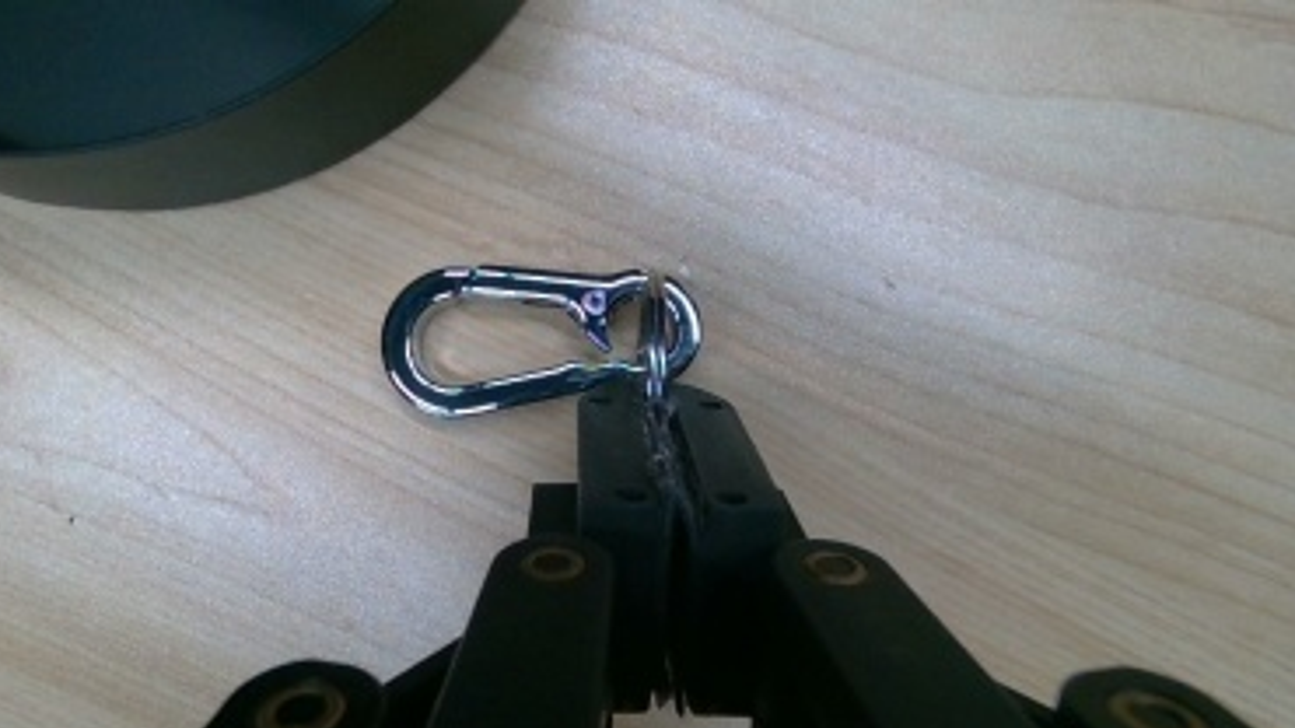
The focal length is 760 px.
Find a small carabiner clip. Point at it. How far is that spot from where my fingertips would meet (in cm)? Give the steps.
Where the fingertips would meet: pixel (646, 464), depth ≈ 11.2 cm
Small carabiner clip: pixel (586, 295), depth ≈ 12.0 cm
Forward = object depth − fingertip depth = 12.0 − 11.2 = 0.8 cm
Right of the fingertips ≈ -0.9 cm
Down from the fingertips ≈ -2.6 cm
Straight-line distance = √(forward² + right² + down²) = √(0.8² + (-0.9)² + (-2.6)²) = 2.9 cm
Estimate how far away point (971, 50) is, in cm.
12.1
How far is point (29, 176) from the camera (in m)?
0.10
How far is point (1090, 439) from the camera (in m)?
0.12
